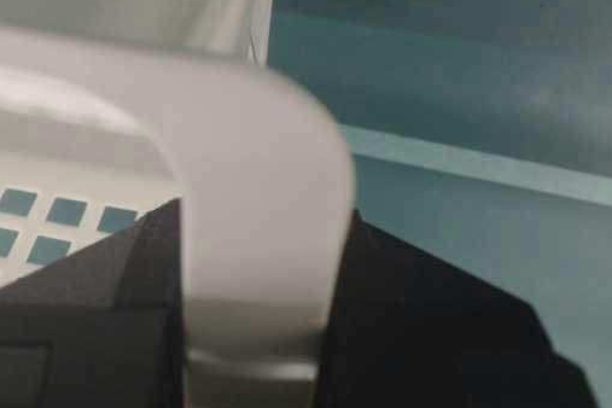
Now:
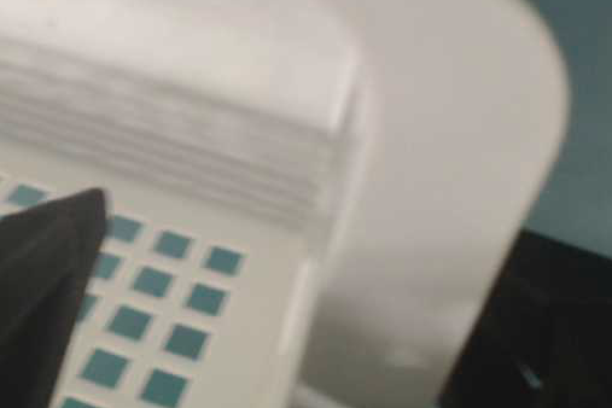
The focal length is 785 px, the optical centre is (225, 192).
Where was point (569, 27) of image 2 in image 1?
out of view
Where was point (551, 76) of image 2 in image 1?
moved
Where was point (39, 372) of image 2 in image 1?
on the gripper
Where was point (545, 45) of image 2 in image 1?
moved
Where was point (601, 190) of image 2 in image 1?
[534, 71]
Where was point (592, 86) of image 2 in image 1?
out of view
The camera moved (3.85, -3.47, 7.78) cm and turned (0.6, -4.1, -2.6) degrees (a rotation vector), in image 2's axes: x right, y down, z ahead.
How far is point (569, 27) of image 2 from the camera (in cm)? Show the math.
Same point in image 1: out of view, so can't triangulate
Estimated depth ≈ 18.0 cm
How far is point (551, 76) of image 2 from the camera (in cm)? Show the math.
Same point in image 1: it moved, so can't triangulate
Estimated depth ≈ 7.2 cm
